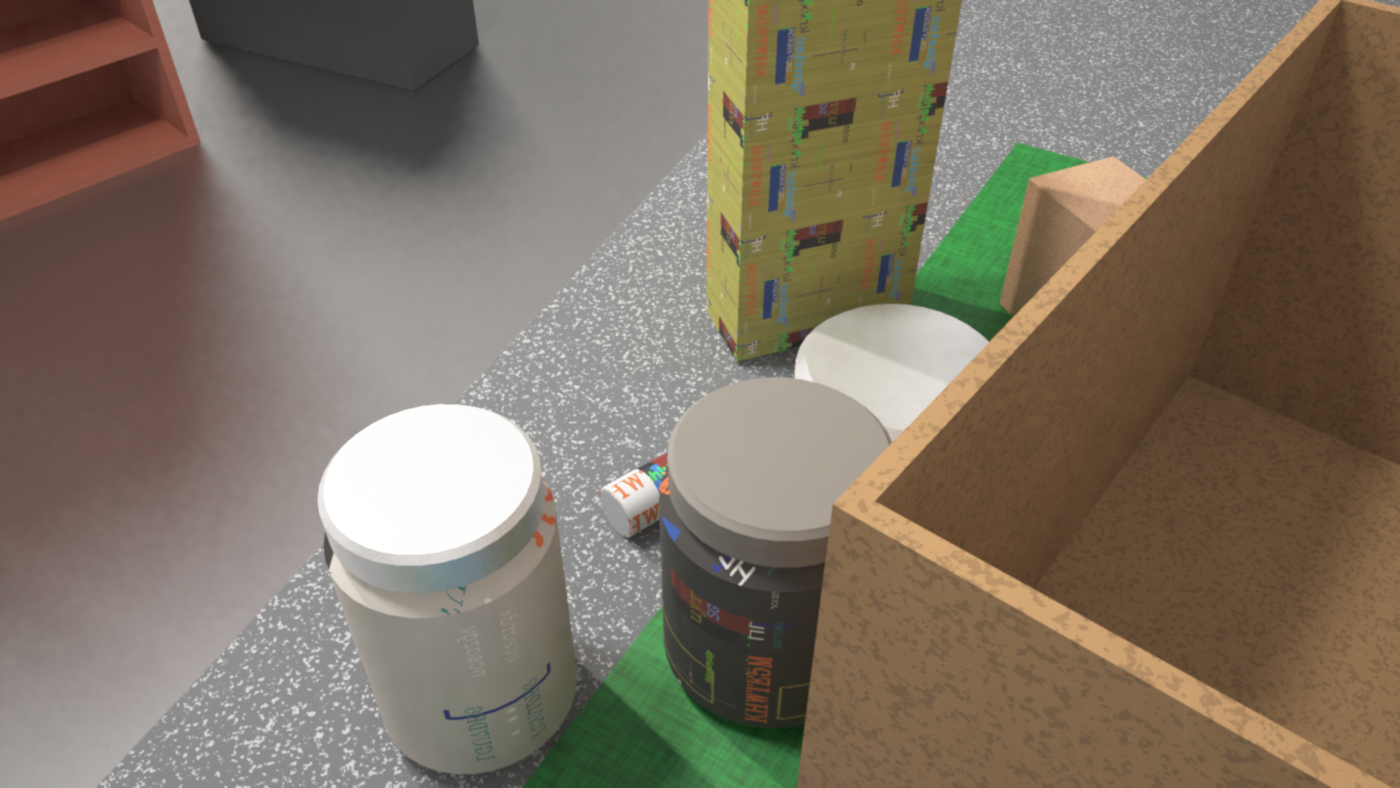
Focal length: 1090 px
Operator: Along the viewing direction, how far away is the jar at pixel (755, 539) (centimetres)? Just the number.
Robot: 29.0
Operator: Work out how far the spot at (868, 201) is from the camera's viewpoint. Give it in centimetres. Just the number.
Robot: 45.3
Operator: Which has more distance from the camera: the spot at (385, 46) or the spot at (477, 600)?
Robot: spot at (385, 46)
Operator: Who's farther from the camera here, the spot at (441, 93) or the spot at (314, 467)?
Robot: spot at (441, 93)
Operator: From where this photo was taken, how far away is the spot at (1359, 574) (centimetres)? Just the number.
Robot: 39.6
